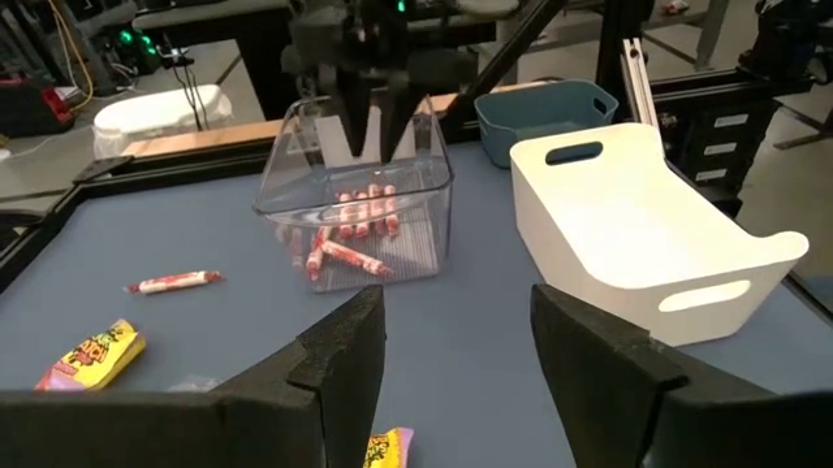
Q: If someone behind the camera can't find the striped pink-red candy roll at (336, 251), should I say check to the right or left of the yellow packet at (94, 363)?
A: Right
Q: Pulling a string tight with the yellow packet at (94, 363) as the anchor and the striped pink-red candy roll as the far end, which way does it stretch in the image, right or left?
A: Right
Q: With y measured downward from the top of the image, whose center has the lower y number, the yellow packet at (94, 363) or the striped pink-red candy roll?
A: The striped pink-red candy roll
